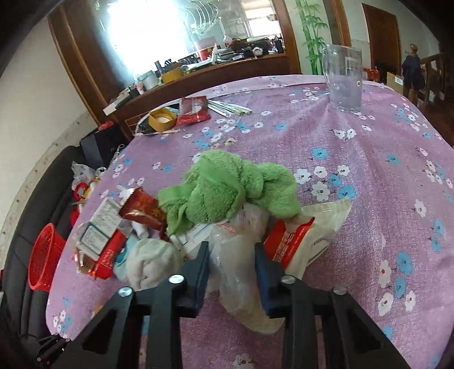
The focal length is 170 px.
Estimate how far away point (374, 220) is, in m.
0.14
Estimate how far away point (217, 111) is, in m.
0.40
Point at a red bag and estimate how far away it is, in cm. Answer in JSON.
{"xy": [193, 111], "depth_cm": 39.4}
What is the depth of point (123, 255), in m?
0.18
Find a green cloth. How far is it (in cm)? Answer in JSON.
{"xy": [221, 181], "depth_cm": 13.9}
